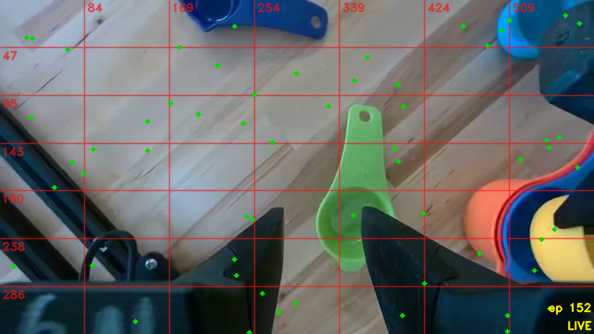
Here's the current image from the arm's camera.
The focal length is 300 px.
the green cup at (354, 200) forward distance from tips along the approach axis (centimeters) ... 14.7
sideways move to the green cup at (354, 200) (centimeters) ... right 3.8
